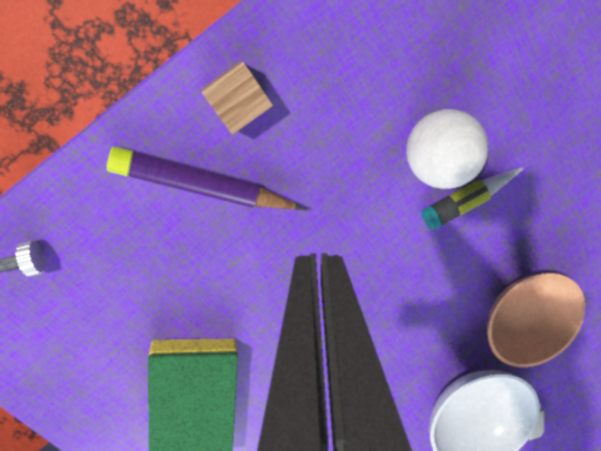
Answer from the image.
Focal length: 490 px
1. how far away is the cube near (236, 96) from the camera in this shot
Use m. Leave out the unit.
0.312
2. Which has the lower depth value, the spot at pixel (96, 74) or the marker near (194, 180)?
marker near (194, 180)
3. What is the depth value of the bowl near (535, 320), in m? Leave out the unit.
0.452
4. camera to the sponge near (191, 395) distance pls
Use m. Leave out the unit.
0.387
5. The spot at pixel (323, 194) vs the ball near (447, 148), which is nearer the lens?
ball near (447, 148)
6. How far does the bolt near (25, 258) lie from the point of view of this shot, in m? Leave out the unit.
0.331
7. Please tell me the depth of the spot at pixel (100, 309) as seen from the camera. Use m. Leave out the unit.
0.377
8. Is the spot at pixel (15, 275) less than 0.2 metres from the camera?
Nope
